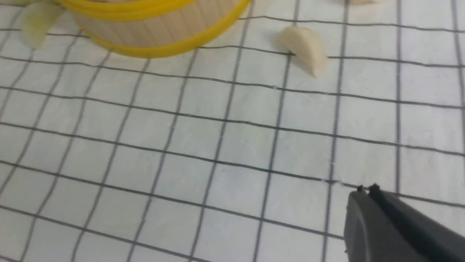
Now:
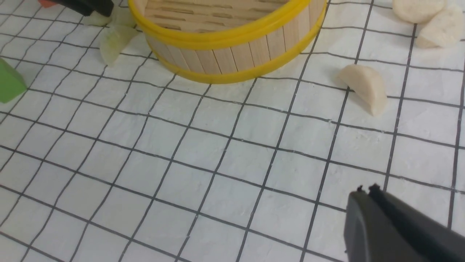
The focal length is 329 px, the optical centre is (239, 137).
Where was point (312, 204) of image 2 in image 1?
[265, 173]
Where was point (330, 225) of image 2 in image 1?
[285, 192]
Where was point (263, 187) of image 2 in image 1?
[215, 161]
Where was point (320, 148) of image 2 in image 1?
[268, 116]
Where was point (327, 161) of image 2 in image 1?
[276, 128]
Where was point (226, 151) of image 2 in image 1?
[173, 128]
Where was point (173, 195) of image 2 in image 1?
[123, 180]
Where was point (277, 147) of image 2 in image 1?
[226, 119]
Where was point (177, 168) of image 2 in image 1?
[124, 151]
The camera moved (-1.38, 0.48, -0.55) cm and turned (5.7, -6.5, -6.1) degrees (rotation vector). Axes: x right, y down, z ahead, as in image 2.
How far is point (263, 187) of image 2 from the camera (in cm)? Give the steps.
Match in image 1: (215, 161)
Lens distortion: small
Corrected for the turn = (215, 161) rotated by (-5.7, 6.5, 6.1) degrees = (248, 193)
Parallax in x = 248 - 263 = -15 px
Pixels from centre = 248 - 239 = 9 px
Depth = (focal length · move right - pixels from centre · move ahead) / parallax = (329 · (-1.38) - 9 · (-0.55)) / (-15) = (-454.02 - (-4.95)) / (-15) = -449.07 / (-15) = 29.9 cm
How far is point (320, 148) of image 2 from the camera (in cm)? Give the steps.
Match in image 1: (268, 116)
Lens distortion: small
Corrected for the turn = (268, 116) rotated by (-5.7, 6.5, 6.1) degrees = (306, 154)
Parallax in x = 306 - 320 = -14 px
Pixels from centre = 306 - 239 = 67 px
Depth = (focal length · move right - pixels from centre · move ahead) / parallax = (329 · (-1.38) - 67 · (-0.55)) / (-14) = (-454.02 - (-36.85)) / (-14) = -417.17 / (-14) = 29.8 cm
